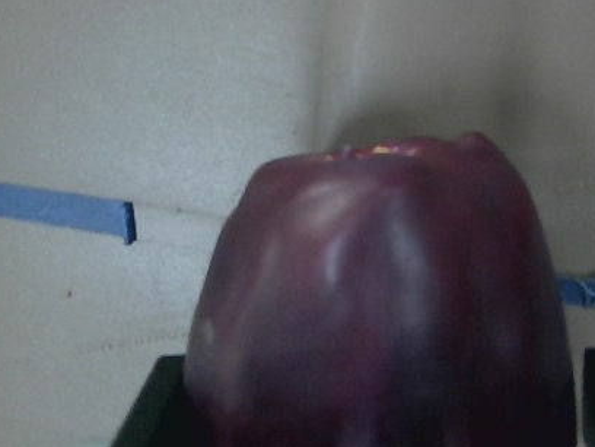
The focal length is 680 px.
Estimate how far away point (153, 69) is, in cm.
17.1
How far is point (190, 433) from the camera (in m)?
0.13
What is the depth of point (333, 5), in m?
0.16
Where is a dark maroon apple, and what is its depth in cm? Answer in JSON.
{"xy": [379, 330], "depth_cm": 12.3}
